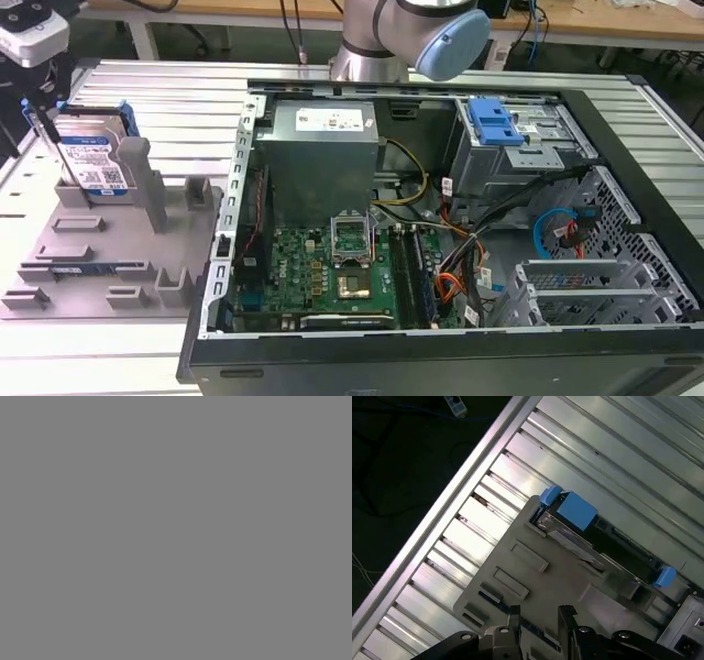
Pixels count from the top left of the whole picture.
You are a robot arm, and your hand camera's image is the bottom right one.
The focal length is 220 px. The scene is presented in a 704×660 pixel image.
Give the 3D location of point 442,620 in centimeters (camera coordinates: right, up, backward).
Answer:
(-12.5, -13.5, -32.0)

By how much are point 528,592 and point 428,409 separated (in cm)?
118.1

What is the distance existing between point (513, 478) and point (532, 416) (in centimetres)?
10.0

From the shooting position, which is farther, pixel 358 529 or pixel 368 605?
pixel 358 529

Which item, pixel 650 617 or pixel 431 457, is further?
pixel 431 457

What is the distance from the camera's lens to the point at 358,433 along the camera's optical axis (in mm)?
1035

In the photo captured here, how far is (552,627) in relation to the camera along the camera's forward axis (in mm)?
314

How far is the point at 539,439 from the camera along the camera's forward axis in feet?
1.10

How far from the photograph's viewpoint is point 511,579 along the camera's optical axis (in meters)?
0.31

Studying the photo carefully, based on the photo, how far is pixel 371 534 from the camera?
3.742 ft

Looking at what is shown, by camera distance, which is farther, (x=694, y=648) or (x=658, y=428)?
(x=658, y=428)

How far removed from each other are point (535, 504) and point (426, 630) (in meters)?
0.24

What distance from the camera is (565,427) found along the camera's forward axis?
13.24 inches

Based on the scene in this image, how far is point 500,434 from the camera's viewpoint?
1.103 feet

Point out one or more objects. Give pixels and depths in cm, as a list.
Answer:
- disk [594,545]: 17.4 cm

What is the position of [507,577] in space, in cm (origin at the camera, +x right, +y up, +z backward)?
(-2.9, -6.9, -30.9)

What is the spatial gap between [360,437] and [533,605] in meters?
1.23

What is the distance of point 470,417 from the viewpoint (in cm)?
117.0
